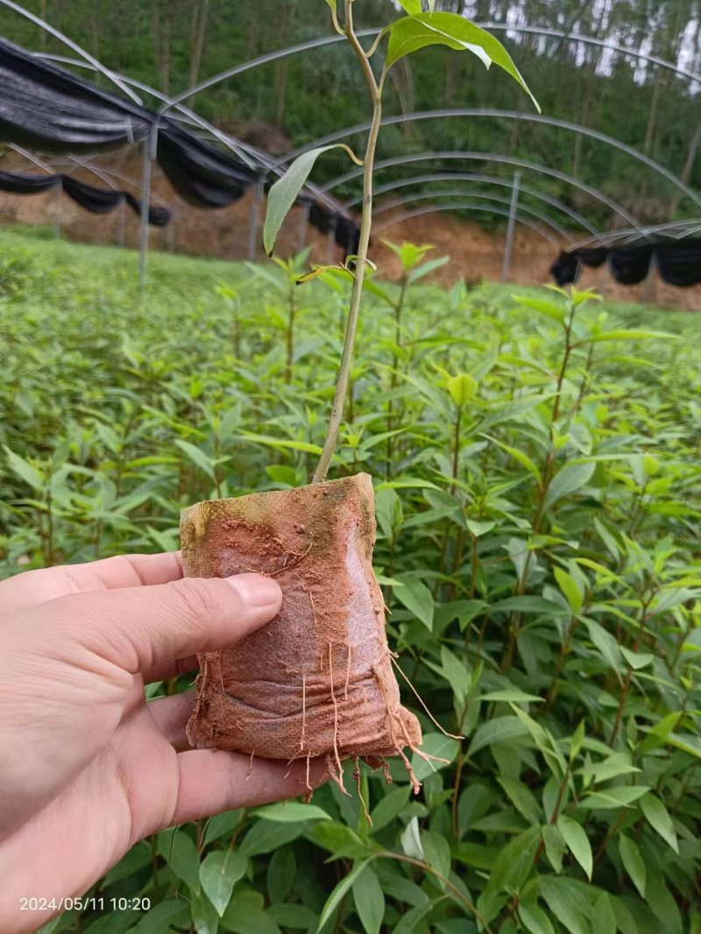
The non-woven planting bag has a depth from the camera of thirty centimetres.
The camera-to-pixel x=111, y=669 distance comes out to twenty-seven centimetres.
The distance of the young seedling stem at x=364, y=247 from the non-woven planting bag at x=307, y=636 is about thirteen centimetres.
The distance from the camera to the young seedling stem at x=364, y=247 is twenty-nine centimetres.
